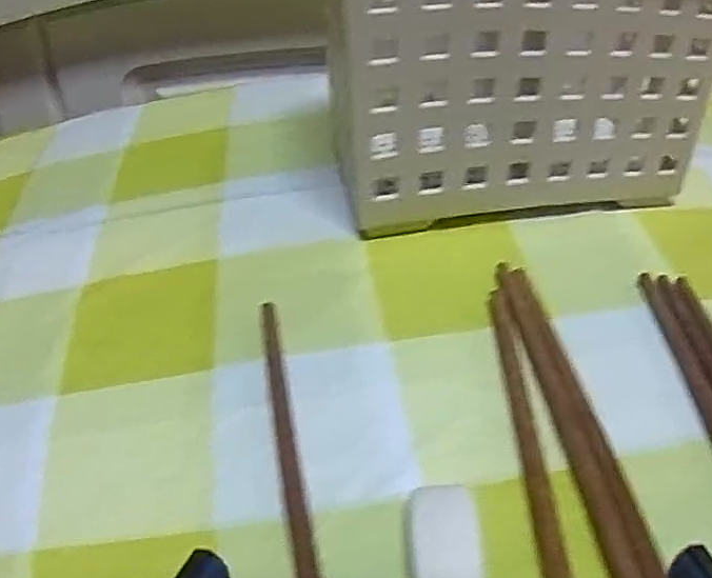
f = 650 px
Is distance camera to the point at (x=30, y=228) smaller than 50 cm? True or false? true
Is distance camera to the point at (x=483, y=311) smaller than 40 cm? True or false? true
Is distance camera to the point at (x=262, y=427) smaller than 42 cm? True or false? true
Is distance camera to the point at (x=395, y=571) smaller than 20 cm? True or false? true
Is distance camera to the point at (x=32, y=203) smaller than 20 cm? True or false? false
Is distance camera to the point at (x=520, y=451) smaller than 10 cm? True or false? false
